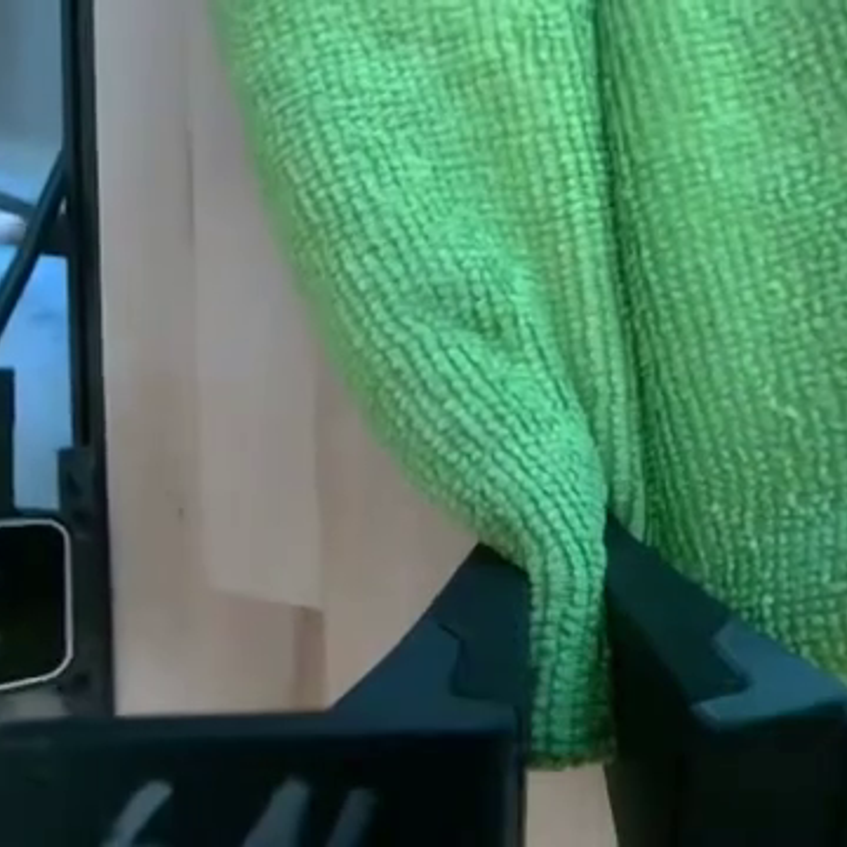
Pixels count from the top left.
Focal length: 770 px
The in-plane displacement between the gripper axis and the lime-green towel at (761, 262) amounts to 23 millimeters right and 42 millimeters up.
